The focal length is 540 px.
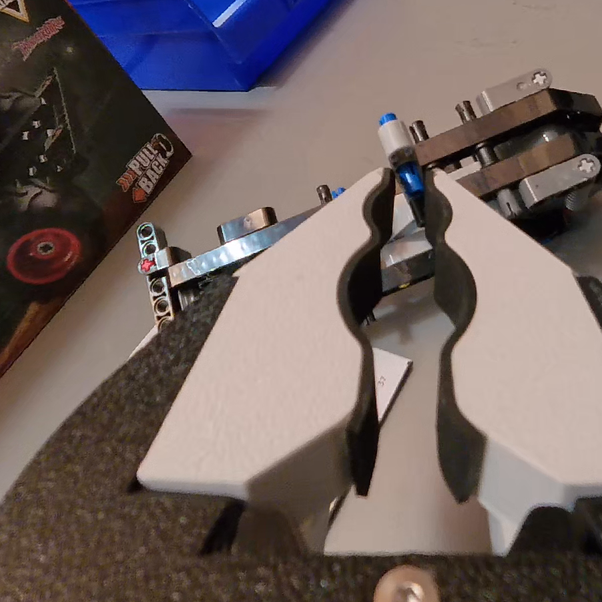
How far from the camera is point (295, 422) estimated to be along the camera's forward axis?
0.247 ft

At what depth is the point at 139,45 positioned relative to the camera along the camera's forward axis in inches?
15.22

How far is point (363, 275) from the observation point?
0.101 metres

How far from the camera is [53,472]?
7.6 cm

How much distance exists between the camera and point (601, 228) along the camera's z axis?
183mm

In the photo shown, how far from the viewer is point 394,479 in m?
0.175

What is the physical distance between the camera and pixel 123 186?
1.054ft

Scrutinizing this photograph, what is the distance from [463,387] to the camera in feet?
0.245

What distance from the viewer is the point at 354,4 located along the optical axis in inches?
15.11
